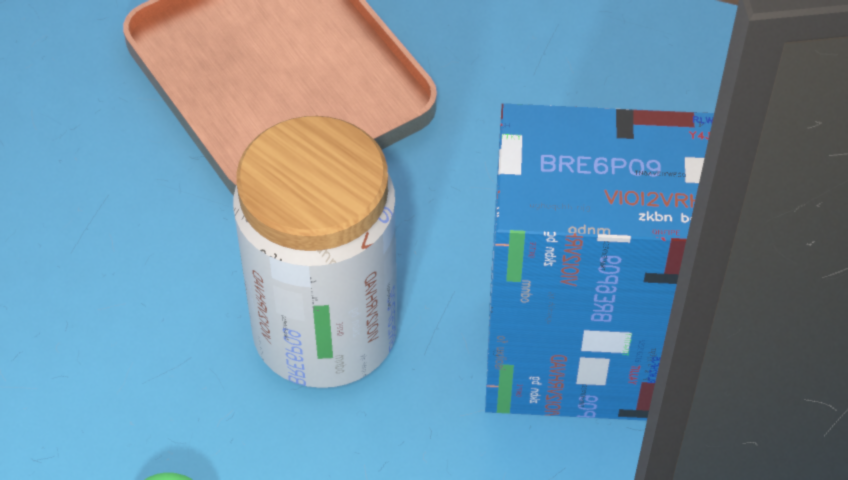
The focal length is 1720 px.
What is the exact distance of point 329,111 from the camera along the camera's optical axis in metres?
0.927

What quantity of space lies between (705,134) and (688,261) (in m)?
0.300

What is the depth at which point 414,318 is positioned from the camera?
2.805 ft

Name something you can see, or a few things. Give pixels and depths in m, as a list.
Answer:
- jar (318, 250): 0.736 m
- tray (276, 70): 0.944 m

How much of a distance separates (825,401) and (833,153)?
0.122 meters

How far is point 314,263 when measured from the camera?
74.0 cm

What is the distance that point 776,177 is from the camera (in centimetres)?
40.7

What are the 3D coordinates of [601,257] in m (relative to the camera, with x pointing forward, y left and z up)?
(0.712, -0.073, -0.007)

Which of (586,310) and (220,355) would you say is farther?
(220,355)

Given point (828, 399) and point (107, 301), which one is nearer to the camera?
point (828, 399)

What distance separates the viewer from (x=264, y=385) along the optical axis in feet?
2.731

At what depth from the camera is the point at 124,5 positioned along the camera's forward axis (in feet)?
3.202

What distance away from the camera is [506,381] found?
2.620 ft

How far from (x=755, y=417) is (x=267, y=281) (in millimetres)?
309

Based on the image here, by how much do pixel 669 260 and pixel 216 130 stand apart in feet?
1.001

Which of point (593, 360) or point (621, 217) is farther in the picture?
point (593, 360)

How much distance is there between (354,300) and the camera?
771 millimetres

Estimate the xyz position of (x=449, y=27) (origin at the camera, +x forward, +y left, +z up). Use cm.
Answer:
(96.7, -1.4, 11.9)
